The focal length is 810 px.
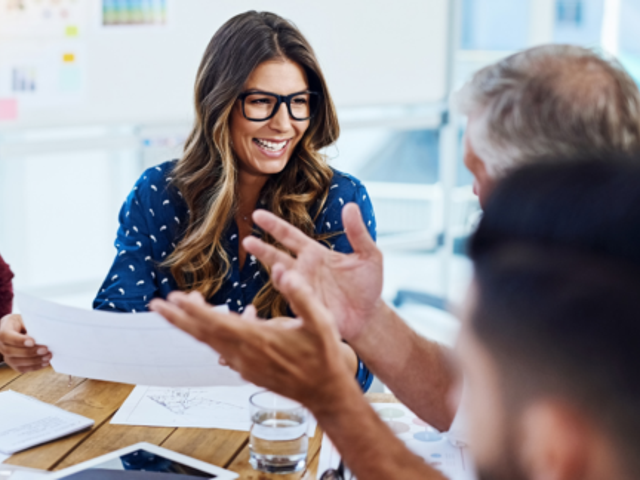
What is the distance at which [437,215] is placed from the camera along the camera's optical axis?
421 centimetres

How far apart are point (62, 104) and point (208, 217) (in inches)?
53.8

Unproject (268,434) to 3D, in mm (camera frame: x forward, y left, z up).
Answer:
(1111, 70, -266)

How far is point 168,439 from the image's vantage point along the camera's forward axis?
1199 mm

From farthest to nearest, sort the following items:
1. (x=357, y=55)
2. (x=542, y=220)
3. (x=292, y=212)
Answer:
(x=357, y=55) > (x=292, y=212) > (x=542, y=220)

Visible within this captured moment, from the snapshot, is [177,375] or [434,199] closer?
[177,375]

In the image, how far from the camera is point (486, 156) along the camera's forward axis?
1.14 metres

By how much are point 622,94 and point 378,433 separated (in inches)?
21.6

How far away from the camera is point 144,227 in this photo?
1871 millimetres

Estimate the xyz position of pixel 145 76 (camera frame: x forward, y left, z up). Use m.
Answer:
(3.07, 0.66, 0.63)

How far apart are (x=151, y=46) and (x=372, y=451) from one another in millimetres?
2503

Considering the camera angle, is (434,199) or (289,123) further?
(434,199)

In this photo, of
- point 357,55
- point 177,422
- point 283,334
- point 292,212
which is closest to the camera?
point 283,334

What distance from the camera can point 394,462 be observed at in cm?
86

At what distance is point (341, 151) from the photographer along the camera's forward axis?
3952 mm

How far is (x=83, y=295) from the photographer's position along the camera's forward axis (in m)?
3.33

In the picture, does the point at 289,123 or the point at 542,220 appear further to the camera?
the point at 289,123

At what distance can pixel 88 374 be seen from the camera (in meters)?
1.26

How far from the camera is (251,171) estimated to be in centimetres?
198

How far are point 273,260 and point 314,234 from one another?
716mm

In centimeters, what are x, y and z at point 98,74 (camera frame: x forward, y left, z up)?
(298, 82, 61)

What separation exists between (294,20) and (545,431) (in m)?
2.99

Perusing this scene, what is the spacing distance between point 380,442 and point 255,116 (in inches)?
45.7
